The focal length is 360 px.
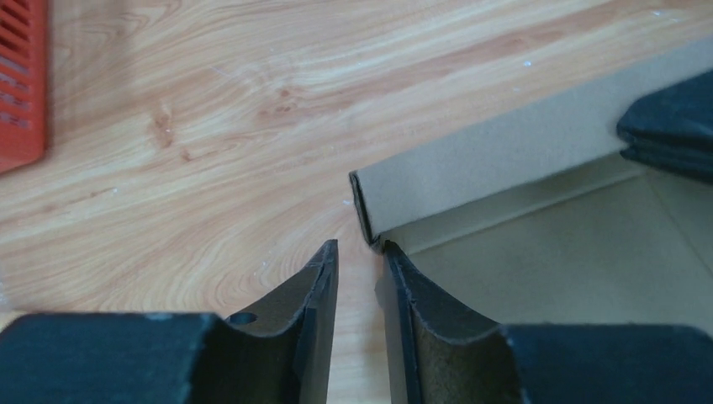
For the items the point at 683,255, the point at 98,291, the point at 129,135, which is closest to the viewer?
the point at 683,255

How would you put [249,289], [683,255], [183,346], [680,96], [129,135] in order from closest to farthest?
[183,346] < [680,96] < [683,255] < [249,289] < [129,135]

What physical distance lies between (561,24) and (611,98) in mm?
123

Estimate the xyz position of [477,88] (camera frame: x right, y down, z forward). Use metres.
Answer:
(0.065, -0.066, 0.205)

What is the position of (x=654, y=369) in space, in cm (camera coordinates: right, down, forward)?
(2.5, 1.4, 3.1)

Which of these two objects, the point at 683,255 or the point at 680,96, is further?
the point at 683,255

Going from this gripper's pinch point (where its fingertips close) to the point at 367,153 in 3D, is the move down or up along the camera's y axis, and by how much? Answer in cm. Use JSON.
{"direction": "up", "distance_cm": 4.8}

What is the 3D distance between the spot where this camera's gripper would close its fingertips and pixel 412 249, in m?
0.052

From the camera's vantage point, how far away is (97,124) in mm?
264

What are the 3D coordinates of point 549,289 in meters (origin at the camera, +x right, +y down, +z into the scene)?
(0.090, 0.040, 0.175)

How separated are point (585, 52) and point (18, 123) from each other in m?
0.364

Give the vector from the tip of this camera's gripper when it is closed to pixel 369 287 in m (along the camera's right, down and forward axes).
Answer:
(0.005, 0.027, 0.046)

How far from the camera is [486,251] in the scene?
0.186 metres

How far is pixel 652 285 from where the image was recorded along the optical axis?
165 mm

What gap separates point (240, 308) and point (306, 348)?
0.532 ft

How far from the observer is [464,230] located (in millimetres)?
189

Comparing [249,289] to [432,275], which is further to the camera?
[249,289]

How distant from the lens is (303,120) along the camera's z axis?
0.740 feet

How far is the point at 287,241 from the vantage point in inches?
8.33

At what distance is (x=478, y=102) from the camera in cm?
20.3

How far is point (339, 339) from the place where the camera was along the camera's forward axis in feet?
0.635

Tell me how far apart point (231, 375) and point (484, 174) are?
0.093 m

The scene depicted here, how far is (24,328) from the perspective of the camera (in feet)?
0.108

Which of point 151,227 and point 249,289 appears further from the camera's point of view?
point 151,227

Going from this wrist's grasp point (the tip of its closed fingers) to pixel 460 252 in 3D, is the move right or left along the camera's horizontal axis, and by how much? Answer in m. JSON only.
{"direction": "right", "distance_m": 0.052}

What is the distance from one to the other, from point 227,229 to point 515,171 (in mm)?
173

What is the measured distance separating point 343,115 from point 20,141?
22.5cm
